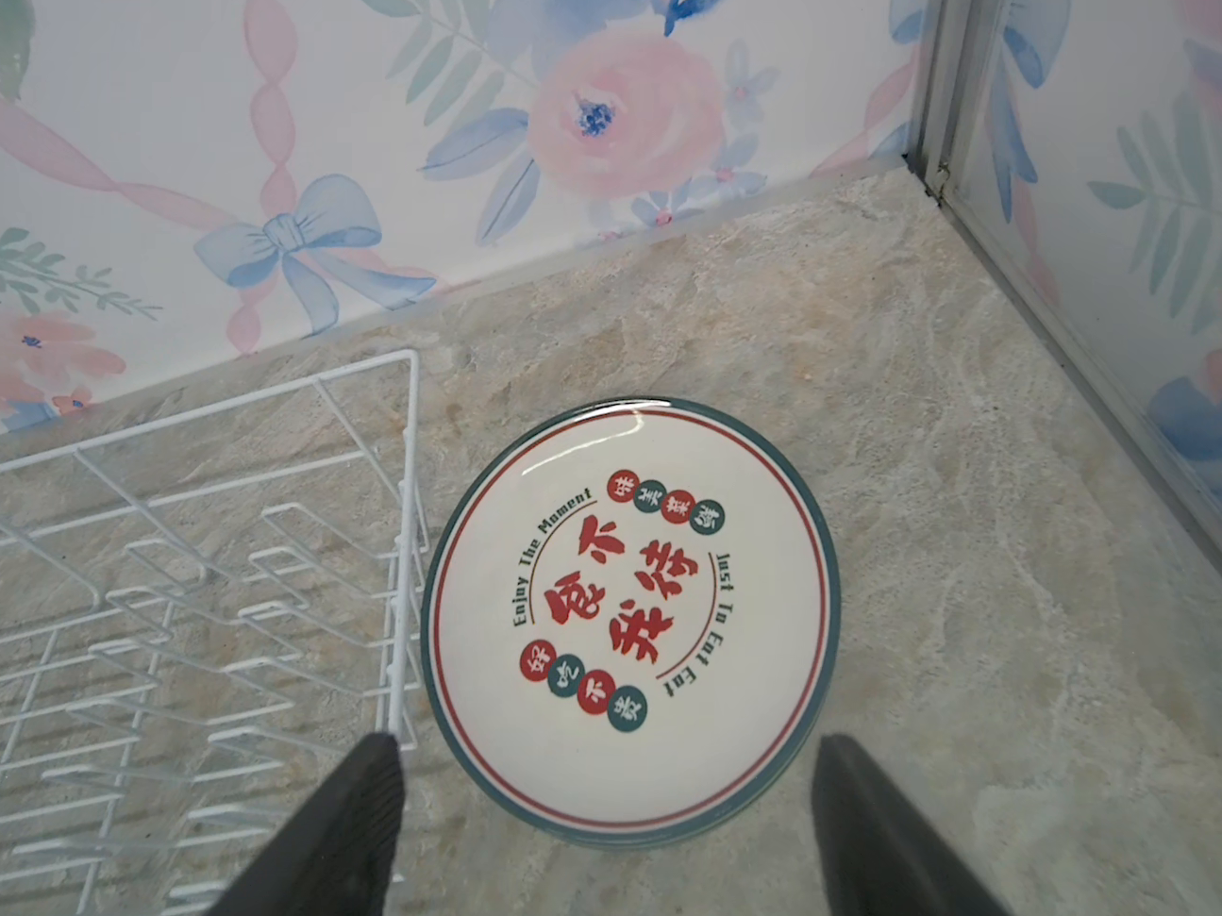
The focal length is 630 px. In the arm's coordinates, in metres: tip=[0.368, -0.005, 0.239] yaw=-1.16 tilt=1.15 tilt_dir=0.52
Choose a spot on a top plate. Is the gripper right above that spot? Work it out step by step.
Top plate: pixel (631, 615)
Where the gripper would land: (721, 881)
Error right in the image ≈ -0.029 m
Error up in the image ≈ 0.098 m
Image right, in the arm's axes = (cos(yaw), sin(yaw)) = (cos(-1.16), sin(-1.16)) = (0.399, -0.917)
Image up, in the arm's axes = (-sin(yaw), cos(yaw)) = (0.917, 0.399)
Move = error right × image right + error up × image up = -0.029 × (0.399, -0.917) + 0.098 × (0.917, 0.399) = (0.078, 0.066) m
Goal = tip + move = (0.368, -0.005) + (0.078, 0.066) = (0.446, 0.061) m
Distance to move = √(0.078² + 0.066²) = 0.102 m
Lined up (within 0.02 m)? 0.102 ≥ 0.02, so no
